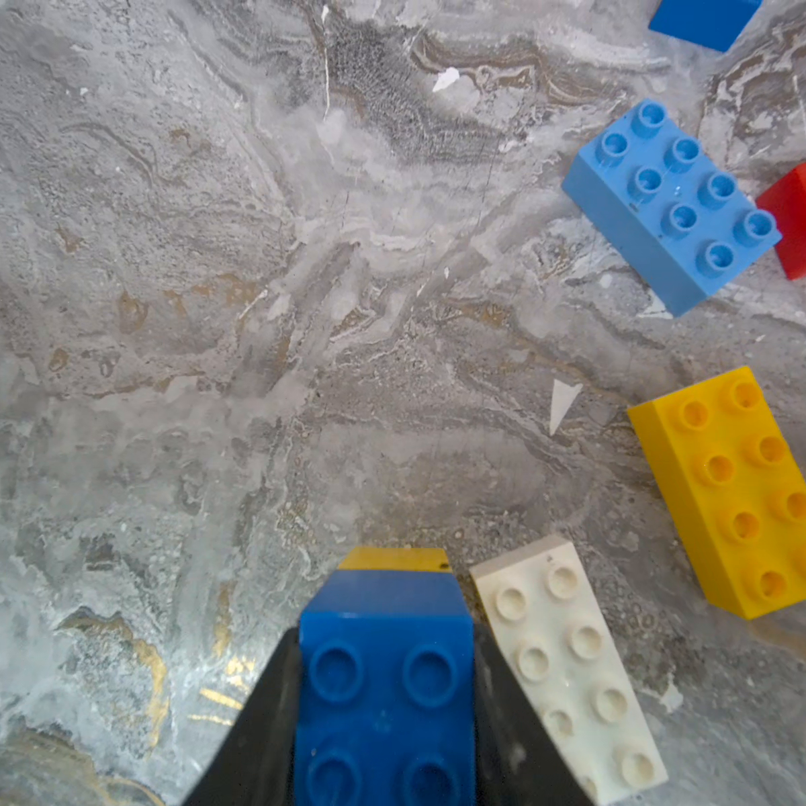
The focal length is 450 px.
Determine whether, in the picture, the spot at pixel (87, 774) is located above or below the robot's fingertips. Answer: Below
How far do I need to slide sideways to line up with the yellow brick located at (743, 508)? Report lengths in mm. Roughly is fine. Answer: Right: 103 millimeters
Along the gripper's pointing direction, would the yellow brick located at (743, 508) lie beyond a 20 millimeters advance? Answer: Yes
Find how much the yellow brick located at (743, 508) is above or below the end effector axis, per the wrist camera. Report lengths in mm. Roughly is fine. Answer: Up: 2 millimeters
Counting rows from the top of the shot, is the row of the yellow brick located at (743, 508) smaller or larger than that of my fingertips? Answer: Smaller
